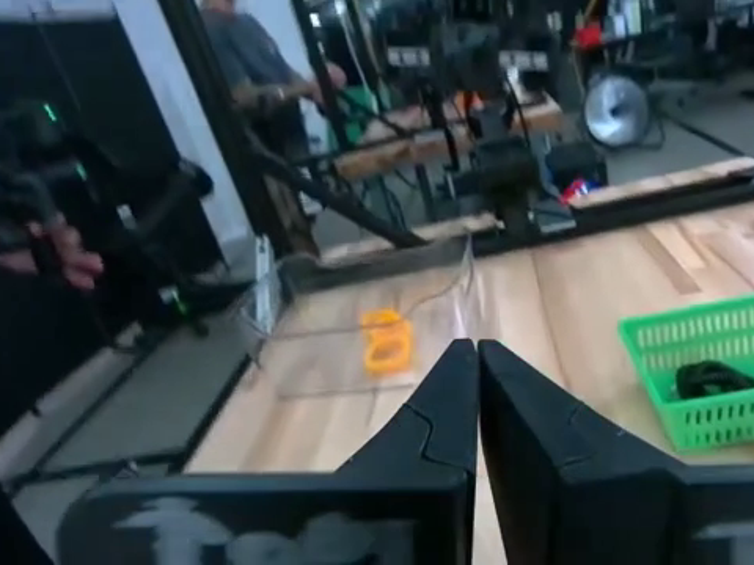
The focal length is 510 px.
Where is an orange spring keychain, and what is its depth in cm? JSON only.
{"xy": [387, 330], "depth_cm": 61.5}
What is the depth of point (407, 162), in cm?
170.3
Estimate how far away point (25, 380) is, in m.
2.402
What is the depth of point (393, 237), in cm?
74.5
